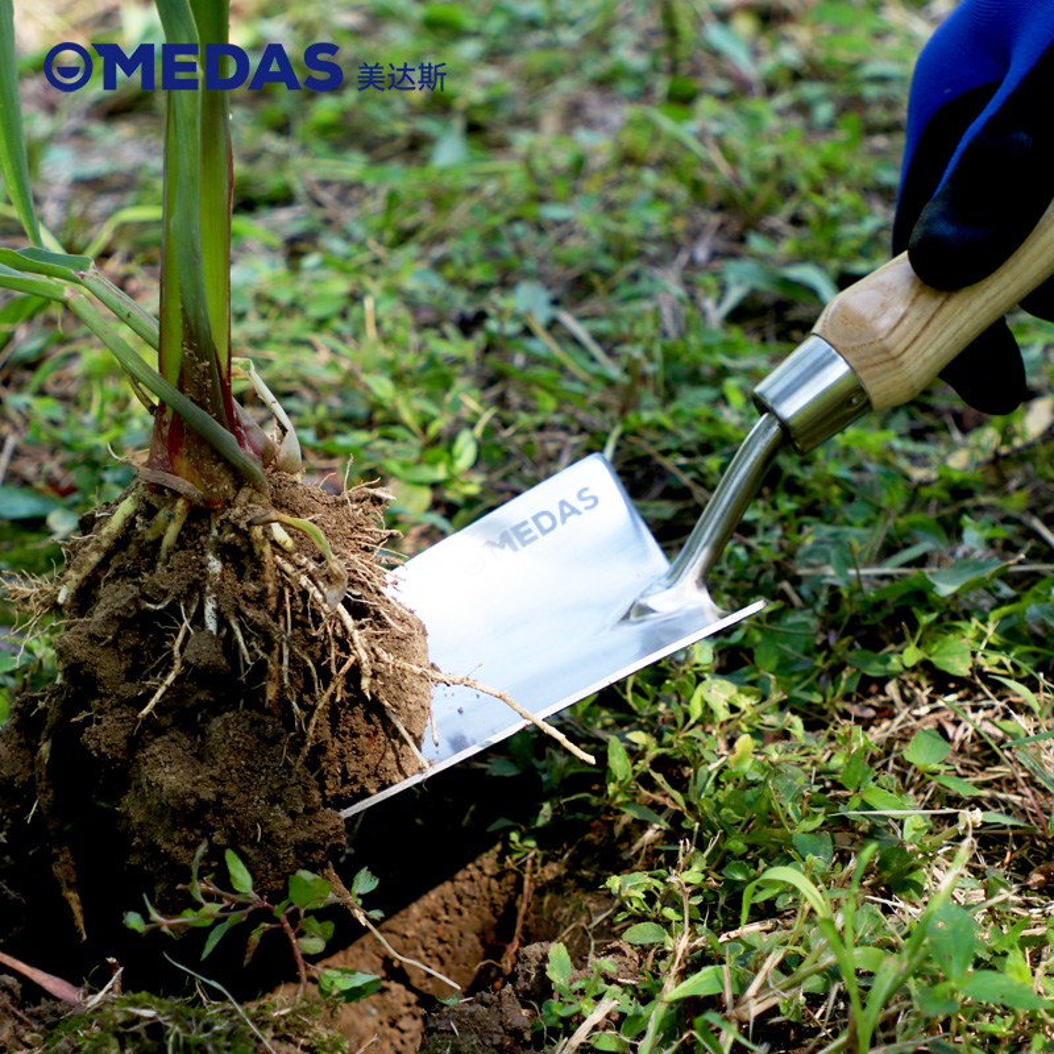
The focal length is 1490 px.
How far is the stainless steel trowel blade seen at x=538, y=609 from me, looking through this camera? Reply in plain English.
The distance from the camera to the stainless steel trowel blade seen at x=538, y=609 is 48.0 cm.
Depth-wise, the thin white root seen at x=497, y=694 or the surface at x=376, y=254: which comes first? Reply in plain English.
The nearer to the camera, of the thin white root seen at x=497, y=694 and the surface at x=376, y=254, is the thin white root seen at x=497, y=694.
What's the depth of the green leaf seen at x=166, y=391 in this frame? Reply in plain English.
The depth of the green leaf seen at x=166, y=391 is 41.0 cm.
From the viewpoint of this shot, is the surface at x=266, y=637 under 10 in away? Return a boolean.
false
